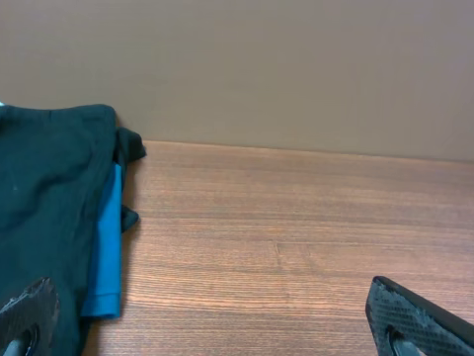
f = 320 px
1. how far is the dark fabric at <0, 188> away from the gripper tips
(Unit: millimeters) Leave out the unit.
332
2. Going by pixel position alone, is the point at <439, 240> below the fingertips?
no
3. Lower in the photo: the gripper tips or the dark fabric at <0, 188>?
the gripper tips
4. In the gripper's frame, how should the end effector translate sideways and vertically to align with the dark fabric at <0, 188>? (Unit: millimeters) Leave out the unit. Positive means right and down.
(-227, 85)
